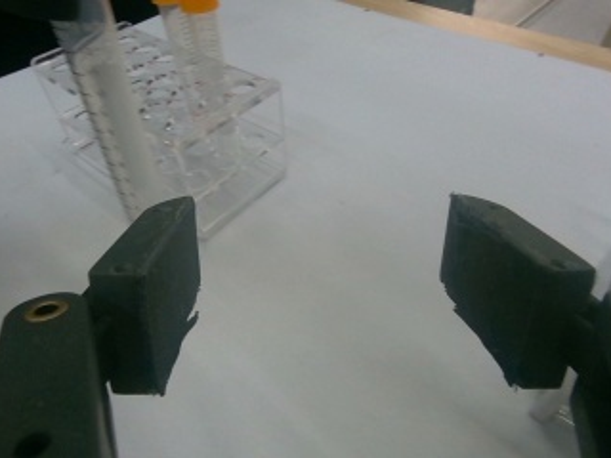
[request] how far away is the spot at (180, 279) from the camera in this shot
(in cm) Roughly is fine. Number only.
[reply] 9
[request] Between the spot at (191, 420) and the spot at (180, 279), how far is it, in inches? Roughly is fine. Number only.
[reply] 5
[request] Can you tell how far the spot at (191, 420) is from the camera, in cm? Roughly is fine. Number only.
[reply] 19
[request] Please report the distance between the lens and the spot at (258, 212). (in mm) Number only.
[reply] 274
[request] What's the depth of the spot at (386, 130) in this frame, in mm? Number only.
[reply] 332
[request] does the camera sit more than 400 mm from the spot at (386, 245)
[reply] No
